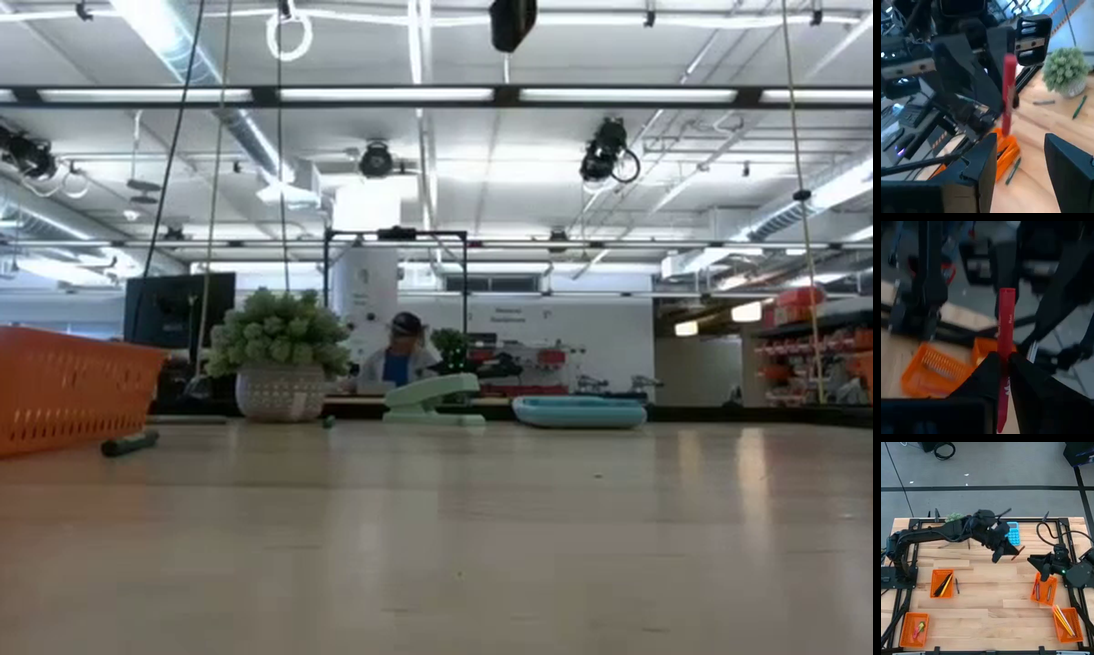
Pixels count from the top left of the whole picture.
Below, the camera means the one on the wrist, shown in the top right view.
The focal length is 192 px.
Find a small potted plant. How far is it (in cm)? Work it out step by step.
Position in the image: (1065, 70)
Edges: (1056, 92), (1077, 47)
Span in pixels = √((1077 - 1056)² + (92 - 47)²) = 50 px
Actual span ≈ 14.0 cm
Depth = focal length · actual span / span in pixels = 192 · 14.0 / 50 = 53.8 cm
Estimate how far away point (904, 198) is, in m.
0.04
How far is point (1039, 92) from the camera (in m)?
0.73
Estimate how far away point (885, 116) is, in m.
4.36
